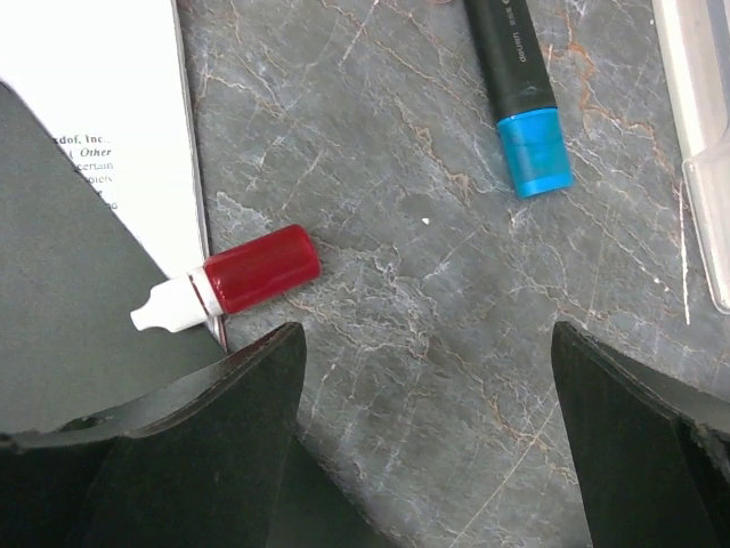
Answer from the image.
Prompt: Fingertips to the blue-capped marker near 527,82, what's the distance?
Response: 10.9 centimeters

Prompt: Is the target, the book near 84,56, left or right of where the fingers are?
Response: Left

Prompt: If the hand keeps moving straight where it points, how far until the fingertips are level with the book near 84,56?
Response: 7.3 centimeters

